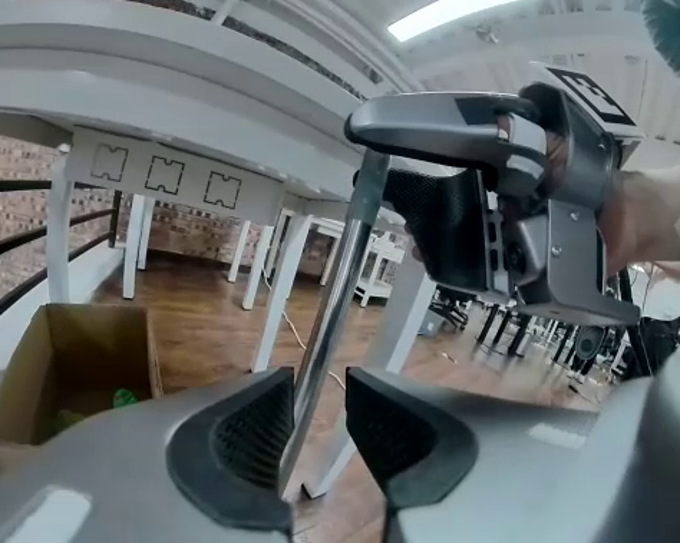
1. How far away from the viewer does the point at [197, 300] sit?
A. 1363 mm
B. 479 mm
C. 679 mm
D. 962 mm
D
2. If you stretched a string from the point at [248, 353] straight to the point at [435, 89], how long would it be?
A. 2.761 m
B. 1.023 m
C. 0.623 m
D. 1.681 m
A
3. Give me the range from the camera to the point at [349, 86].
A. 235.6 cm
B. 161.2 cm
B
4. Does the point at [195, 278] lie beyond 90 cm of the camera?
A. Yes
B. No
A
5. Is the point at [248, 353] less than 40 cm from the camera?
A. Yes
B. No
B
